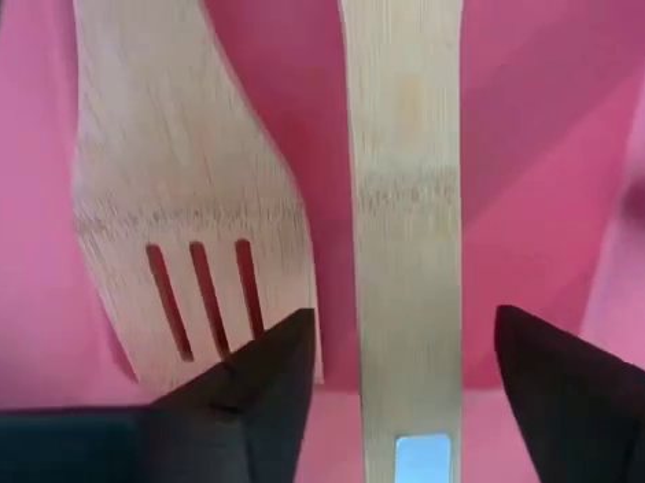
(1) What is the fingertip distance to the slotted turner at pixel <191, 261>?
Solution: ~2.7 in
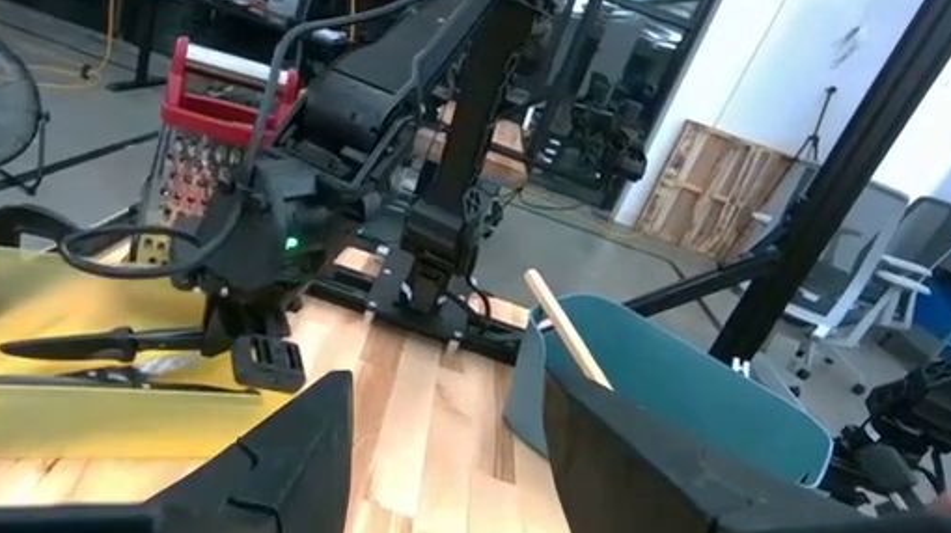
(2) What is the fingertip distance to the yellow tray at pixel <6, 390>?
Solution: ~14.8 in
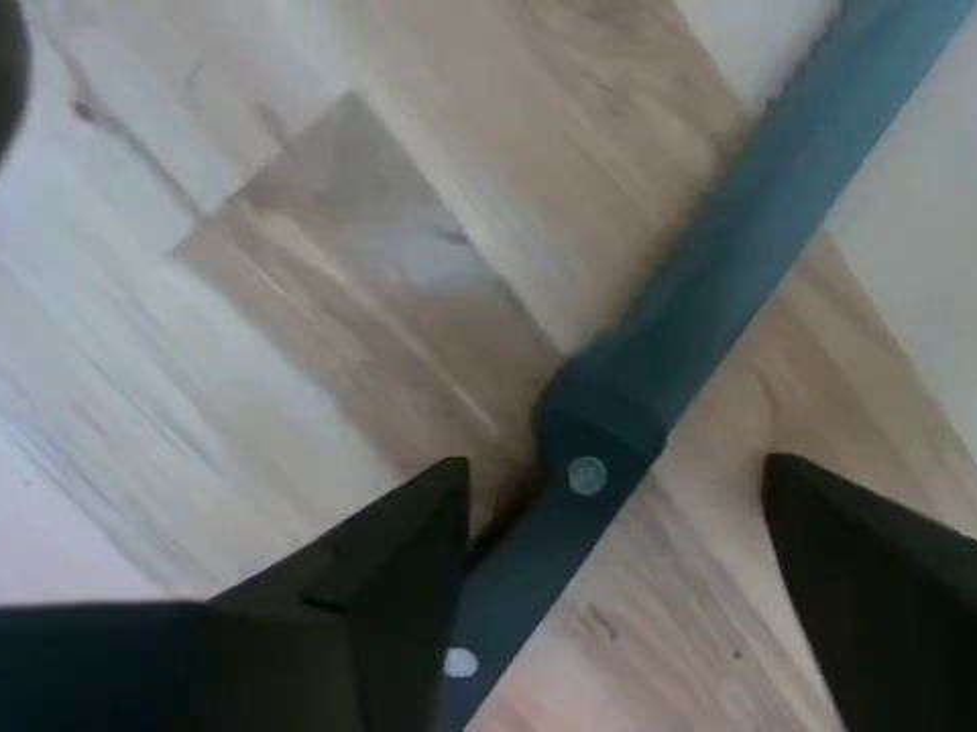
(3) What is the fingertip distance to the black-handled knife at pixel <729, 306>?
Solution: ~1.4 in
